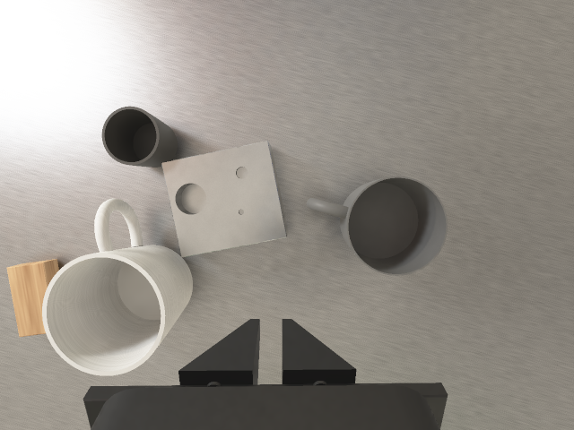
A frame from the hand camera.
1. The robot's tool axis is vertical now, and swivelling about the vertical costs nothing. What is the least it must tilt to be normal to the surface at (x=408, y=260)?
89 deg
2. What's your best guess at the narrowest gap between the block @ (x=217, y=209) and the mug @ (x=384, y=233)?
2.2 centimetres
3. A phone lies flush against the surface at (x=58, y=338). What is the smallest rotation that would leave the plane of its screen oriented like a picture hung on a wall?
5 deg
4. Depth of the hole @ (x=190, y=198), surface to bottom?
1.5 centimetres
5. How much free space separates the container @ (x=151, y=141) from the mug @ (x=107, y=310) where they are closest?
2.9 centimetres
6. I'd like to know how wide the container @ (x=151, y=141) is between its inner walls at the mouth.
4.3 centimetres
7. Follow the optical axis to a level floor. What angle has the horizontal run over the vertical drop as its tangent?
4 deg
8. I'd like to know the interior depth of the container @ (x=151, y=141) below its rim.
4.7 centimetres
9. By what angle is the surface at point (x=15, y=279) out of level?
0 deg
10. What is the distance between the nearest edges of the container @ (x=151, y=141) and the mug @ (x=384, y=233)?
13.1 centimetres
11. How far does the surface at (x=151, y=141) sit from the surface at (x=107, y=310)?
16.1 centimetres
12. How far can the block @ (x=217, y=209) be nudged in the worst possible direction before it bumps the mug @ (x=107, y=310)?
1.0 centimetres
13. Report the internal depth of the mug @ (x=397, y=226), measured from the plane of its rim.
6.0 centimetres
